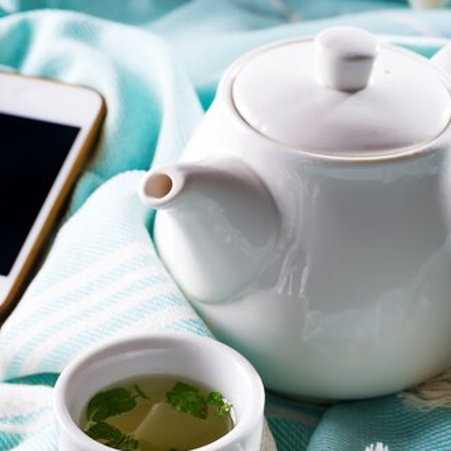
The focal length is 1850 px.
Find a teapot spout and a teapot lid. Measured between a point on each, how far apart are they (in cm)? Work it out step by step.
Teapot spout: at (211, 226), depth ~ 66.2 cm
Teapot lid: at (342, 94), depth ~ 66.8 cm
Difference across the image ~ 6.7 cm
Depth difference = 66.8 - 66.2 = 0.6 cm
Distance = sqrt(difference across the image**2 + depth difference**2) = sqrt(6.7**2 + 0.6**2) = 6.7 cm
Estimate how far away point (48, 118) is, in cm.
82.4
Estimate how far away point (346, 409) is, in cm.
69.4
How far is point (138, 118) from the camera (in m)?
0.828
